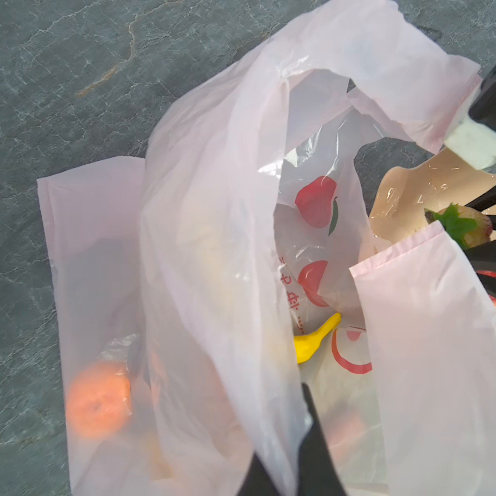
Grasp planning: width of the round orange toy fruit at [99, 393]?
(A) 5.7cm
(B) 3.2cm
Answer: (A) 5.7cm
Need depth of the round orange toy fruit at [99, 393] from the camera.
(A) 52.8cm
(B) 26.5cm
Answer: (B) 26.5cm
